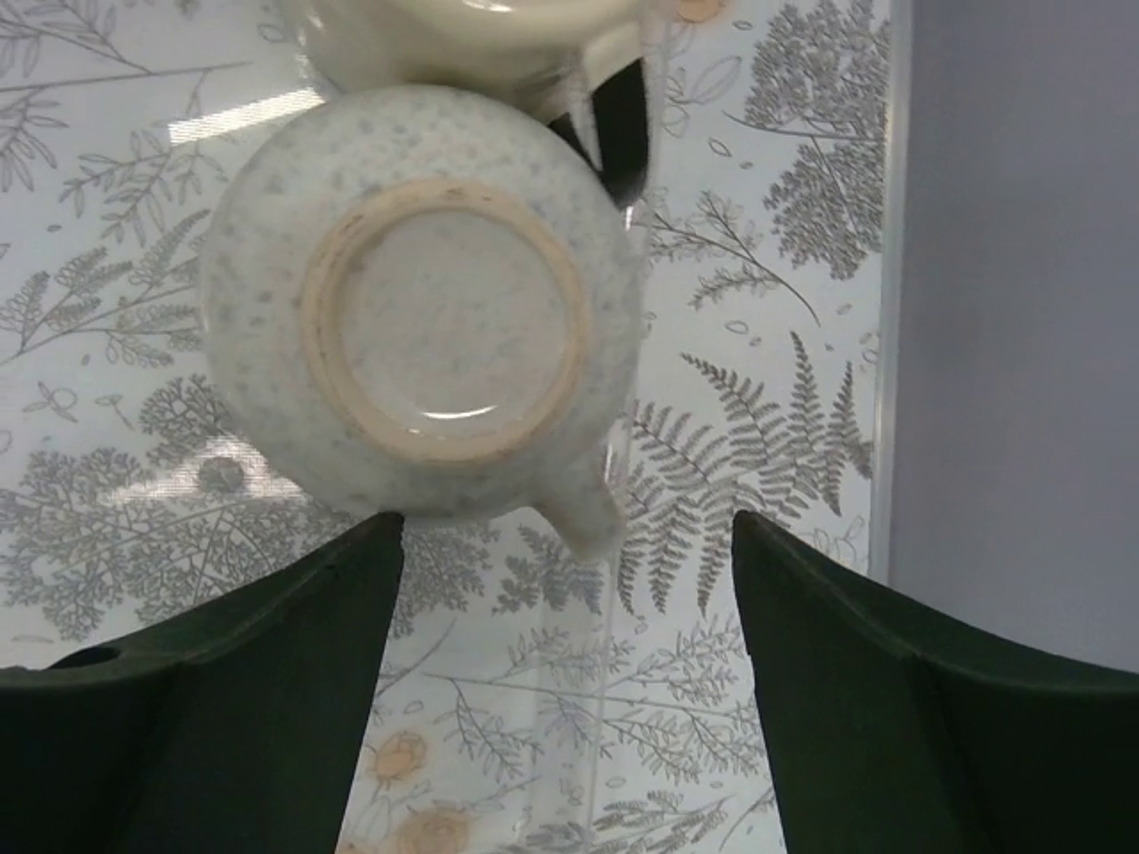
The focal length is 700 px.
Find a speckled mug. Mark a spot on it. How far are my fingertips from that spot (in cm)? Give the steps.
Where the fingertips would meet: at (563, 525), depth ≈ 14.9 cm
Speckled mug: at (420, 271), depth ≈ 12.5 cm
Ahead = object depth − fingertip depth = 12.5 − 14.9 = -2.4 cm
Right of the fingertips ≈ -2.5 cm
Down from the fingertips ≈ -4.8 cm
Total distance = √(ahead² + right² + down²) = √((-2.4)² + (-2.5)² + (-4.8)²) = 5.9 cm
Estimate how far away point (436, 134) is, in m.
0.127
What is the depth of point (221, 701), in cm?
7.5
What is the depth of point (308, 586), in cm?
10.0
